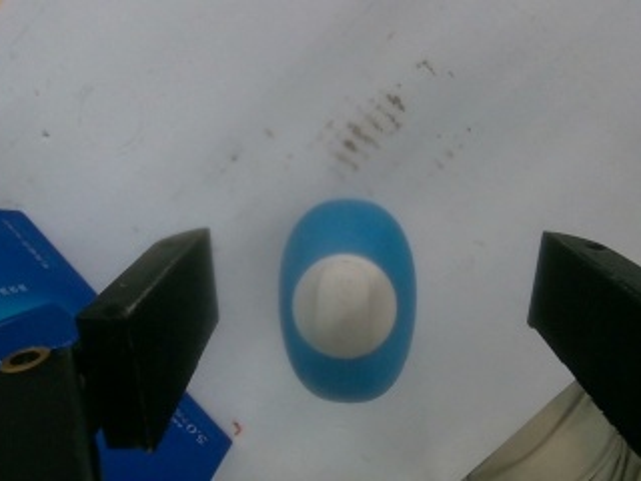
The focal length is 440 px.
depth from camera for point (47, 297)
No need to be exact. 29 cm.
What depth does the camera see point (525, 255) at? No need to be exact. 31 cm.
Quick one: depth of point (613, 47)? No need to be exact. 30 cm.
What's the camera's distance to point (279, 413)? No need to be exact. 33 cm.
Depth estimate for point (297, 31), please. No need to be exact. 32 cm.
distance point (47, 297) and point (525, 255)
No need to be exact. 33 cm.
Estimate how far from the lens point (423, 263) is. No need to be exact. 32 cm.
